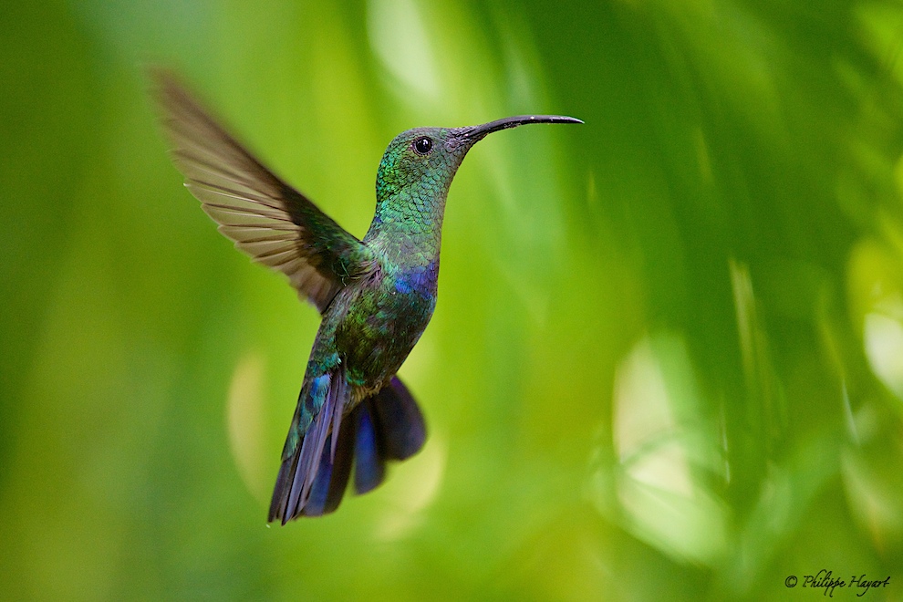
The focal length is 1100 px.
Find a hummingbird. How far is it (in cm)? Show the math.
Pixel: (337, 285)
Edge pixels: (169, 73), (377, 485)
Size in pixels = √((377 − 169)² + (485 − 73)²) = 462 px
Actual size ≈ 9.8 cm
Depth = focal length × actual size / size in pixels = 1100 × 9.8 / 462 = 23.3 cm
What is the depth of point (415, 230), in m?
0.232
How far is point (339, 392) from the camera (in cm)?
24.0
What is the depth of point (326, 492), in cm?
25.6
